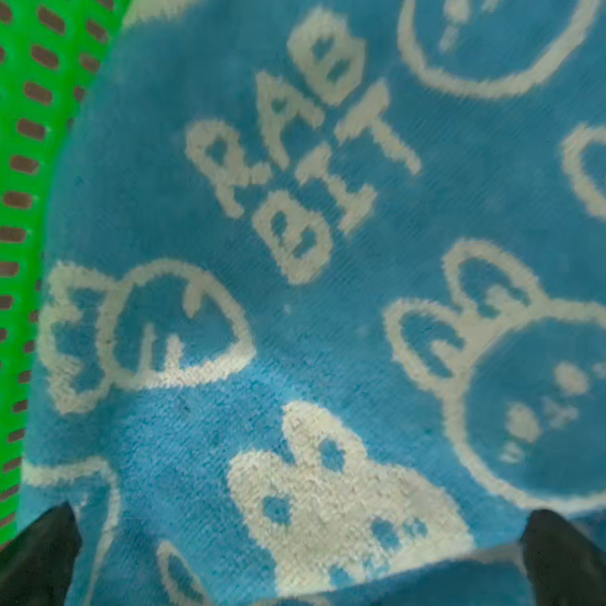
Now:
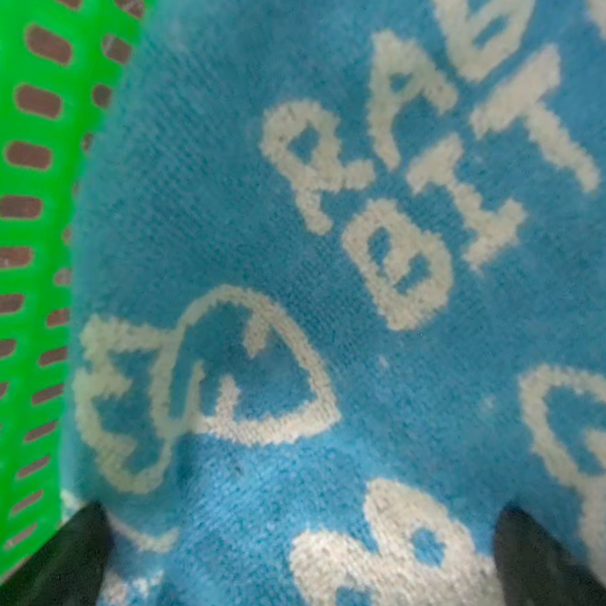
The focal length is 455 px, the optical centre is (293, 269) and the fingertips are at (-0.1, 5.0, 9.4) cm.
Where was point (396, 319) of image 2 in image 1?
[294, 276]
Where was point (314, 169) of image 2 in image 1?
[227, 170]
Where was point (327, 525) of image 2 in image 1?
[255, 444]
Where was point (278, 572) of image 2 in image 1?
[219, 488]
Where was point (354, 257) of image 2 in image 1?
[261, 233]
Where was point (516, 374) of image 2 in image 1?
[380, 307]
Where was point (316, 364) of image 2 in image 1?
[238, 313]
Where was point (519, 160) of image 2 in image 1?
[369, 157]
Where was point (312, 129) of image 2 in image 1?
[221, 139]
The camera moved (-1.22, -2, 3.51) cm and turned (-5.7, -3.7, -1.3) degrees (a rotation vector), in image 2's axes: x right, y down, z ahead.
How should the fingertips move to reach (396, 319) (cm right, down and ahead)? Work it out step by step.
Match in image 1: (294, 276)
Lens distortion: small
Without the rotation = (294, 276) rotated by (5.7, 3.7, 1.3) degrees = (324, 231)
Parallax in y = 231 - 319 = -88 px
Pixels from centre = 231 - 269 = -38 px
Depth = (focal length * move down - pixels from centre * move ahead) / parallax = (455 * (-2) - (-38) * 3.51) / (-88) = (-910 - (-133.38)) / (-88) = -776.62 / (-88) = 8.8 cm
Right of the camera = (x - centre x) * depth / focal length = (396 - 293) * 8.8 / 455 = 2.0 cm
Down from the camera = (y - centre y) * depth / focal length = (319 - 269) * 8.8 / 455 = 1.0 cm
Offset = (right, down, depth) - fingertips = (2.0, 1.0, 8.8) - (-0.1, 5.0, 9.4) = (2.1, -4.0, -0.6) cm
Would the fingertips close on that exact spot? no
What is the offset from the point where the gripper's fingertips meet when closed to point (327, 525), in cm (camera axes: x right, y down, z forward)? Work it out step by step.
Match in image 1: (255, 444)
Lens distortion: small
Without the rotation = (255, 444) rotated by (5.7, 3.7, 1.3) degrees = (282, 393)
Parallax in y = 393 - 525 = -132 px
Pixels from centre = 393 - 269 = 124 px
Depth = (focal length * move down - pixels from centre * move ahead) / parallax = (455 * (-2) - 124 * 3.51) / (-132) = (-910 - 435.24) / (-132) = -1345.24 / (-132) = 10.2 cm
Right of the camera ≈ 0.8 cm
Down from the camera ≈ 5.4 cm
Offset = (right, down, depth) - fingertips = (0.8, 5.4, 10.2) - (-0.1, 5.0, 9.4) = (0.9, 0.4, 0.8) cm
Would the fingertips close on that exact spot? maybe
